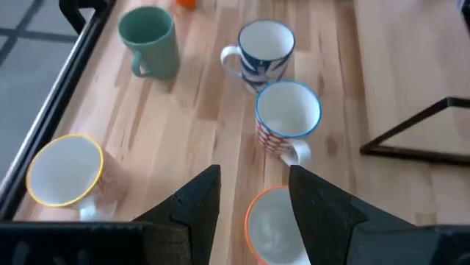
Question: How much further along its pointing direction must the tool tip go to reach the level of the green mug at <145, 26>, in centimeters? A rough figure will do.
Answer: Looks like 36 cm.

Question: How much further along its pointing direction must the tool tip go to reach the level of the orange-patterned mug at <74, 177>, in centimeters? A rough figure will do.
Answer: Looks like 14 cm.

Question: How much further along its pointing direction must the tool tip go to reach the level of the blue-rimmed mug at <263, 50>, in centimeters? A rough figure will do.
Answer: Looks like 28 cm.

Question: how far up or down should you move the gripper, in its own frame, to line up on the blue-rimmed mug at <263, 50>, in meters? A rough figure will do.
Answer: The gripper's vertical error to the blue-rimmed mug at <263, 50>, expressed in its own frame, is 0.05 m up.

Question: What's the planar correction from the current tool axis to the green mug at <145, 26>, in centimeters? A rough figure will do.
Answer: In the gripper's own frame, pointing the fingers straight at the green mug at <145, 26> calls for a shift of 17 cm left and 9 cm up.

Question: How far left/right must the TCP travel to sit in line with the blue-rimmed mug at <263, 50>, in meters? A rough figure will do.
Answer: Roughly 0.03 m right for the blue-rimmed mug at <263, 50>.

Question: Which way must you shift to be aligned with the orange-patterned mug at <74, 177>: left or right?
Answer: Should be left.

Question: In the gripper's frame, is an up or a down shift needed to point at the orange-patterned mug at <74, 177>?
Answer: In the gripper's frame, the vertical direction toward the orange-patterned mug at <74, 177> is down.

